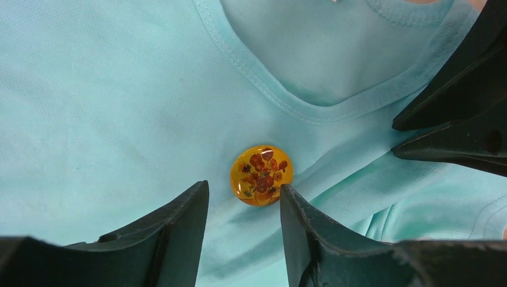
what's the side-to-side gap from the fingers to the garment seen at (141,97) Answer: 6.5 centimeters to the left or so.
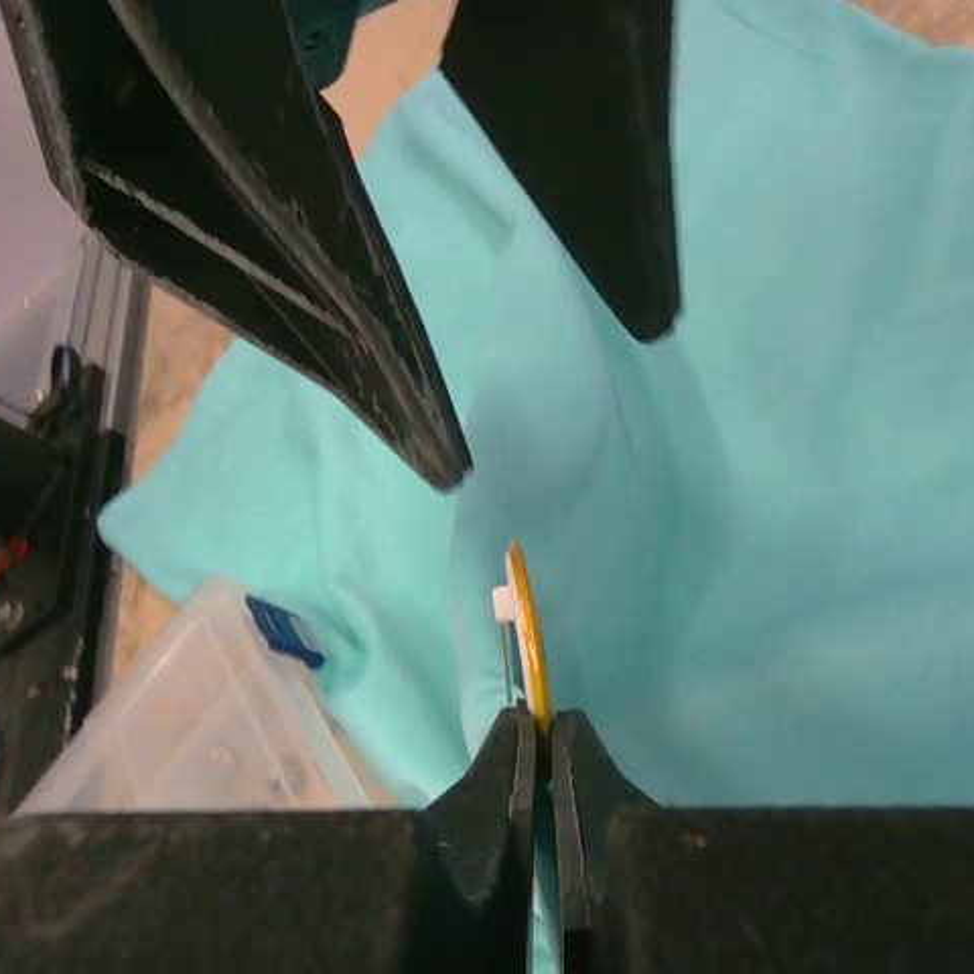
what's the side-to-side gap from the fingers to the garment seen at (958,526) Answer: 10.0 centimeters to the right or so.
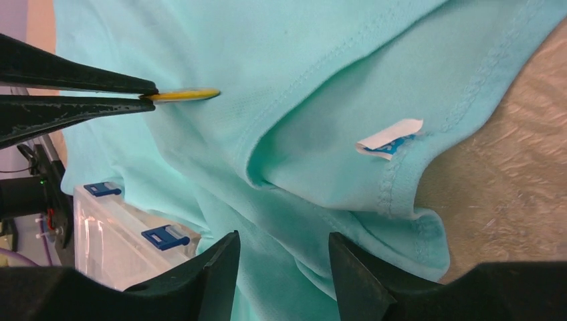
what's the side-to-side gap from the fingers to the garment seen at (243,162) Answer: 2.0 centimeters to the left or so.
